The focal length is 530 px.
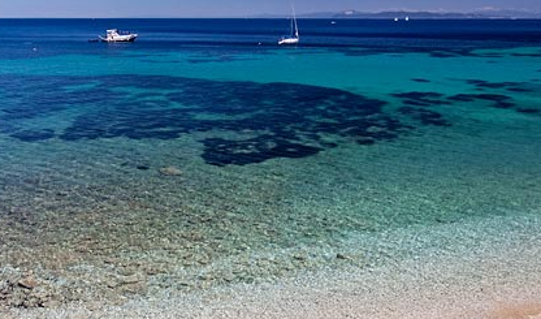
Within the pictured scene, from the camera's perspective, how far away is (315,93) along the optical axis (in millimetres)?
59645

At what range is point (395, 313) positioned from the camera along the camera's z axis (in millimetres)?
17778

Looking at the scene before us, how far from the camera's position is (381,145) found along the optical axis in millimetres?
38307

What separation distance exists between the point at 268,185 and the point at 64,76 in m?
52.0

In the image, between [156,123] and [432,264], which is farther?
[156,123]

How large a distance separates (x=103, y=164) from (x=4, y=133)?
484 inches

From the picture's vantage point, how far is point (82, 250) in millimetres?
20473

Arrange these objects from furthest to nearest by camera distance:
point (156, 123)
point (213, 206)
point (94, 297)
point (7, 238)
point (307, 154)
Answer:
point (156, 123) → point (307, 154) → point (213, 206) → point (7, 238) → point (94, 297)

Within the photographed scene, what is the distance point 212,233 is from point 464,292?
9.98 metres

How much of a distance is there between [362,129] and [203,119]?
12991 millimetres

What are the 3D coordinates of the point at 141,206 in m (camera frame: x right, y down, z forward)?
(-6.36, 2.29, 25.33)

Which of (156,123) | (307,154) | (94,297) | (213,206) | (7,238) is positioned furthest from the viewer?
(156,123)

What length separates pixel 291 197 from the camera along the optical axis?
89.8 feet

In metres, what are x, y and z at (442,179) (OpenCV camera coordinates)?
(9.49, 1.22, 31.37)

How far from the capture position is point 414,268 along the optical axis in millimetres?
20665

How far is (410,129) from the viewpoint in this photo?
43591 mm

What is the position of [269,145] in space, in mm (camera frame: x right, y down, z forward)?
(-183, -902, 37407)

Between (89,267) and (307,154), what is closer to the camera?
(89,267)

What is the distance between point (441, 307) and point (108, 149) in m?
24.5

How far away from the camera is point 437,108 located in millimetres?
52502

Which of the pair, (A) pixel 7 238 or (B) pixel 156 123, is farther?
(B) pixel 156 123

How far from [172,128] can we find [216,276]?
24441mm

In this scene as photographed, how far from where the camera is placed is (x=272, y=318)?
17.0m
